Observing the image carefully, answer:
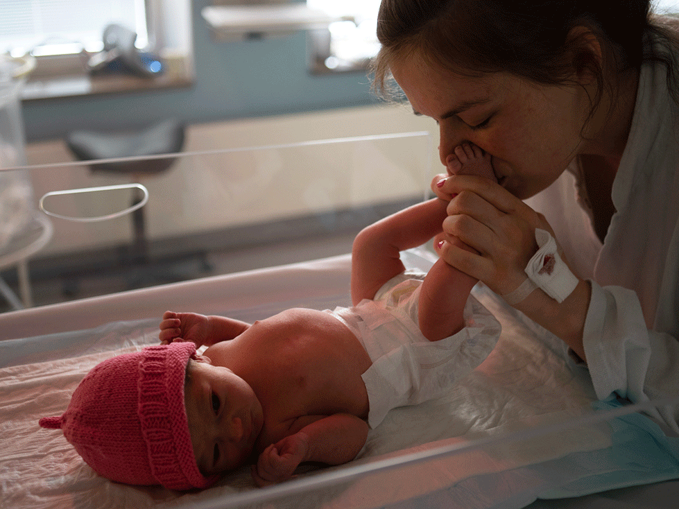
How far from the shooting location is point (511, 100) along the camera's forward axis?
0.80 metres

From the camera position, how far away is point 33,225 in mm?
1444

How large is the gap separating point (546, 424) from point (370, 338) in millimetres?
342

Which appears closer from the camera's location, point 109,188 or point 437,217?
point 437,217

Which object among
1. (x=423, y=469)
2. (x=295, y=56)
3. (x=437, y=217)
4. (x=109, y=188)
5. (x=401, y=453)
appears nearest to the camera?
(x=423, y=469)

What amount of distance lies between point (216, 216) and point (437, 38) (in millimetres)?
993

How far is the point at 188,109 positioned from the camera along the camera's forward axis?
2.95 m

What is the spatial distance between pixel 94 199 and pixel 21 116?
1.58 m

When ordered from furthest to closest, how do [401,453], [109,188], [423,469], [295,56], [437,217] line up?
[295,56] > [109,188] > [437,217] > [401,453] > [423,469]

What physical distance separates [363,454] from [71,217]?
0.81 meters

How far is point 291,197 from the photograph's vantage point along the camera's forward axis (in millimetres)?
1677

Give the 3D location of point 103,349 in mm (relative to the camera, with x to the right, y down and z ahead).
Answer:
(-383, 154, 1093)

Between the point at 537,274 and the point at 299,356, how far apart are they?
34cm

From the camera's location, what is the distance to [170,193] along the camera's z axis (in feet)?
4.84

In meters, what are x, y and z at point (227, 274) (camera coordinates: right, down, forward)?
(-0.23, 0.04, 1.36)

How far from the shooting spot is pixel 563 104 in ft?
2.71

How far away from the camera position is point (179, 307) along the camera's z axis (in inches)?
47.1

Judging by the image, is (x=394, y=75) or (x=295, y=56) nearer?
(x=394, y=75)

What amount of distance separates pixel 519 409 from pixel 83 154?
2.04 meters

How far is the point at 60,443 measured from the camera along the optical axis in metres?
0.88

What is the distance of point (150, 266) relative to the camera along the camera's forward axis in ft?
5.11

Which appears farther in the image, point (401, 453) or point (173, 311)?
point (173, 311)

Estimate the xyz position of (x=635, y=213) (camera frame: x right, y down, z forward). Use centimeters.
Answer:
(42, -6, 94)
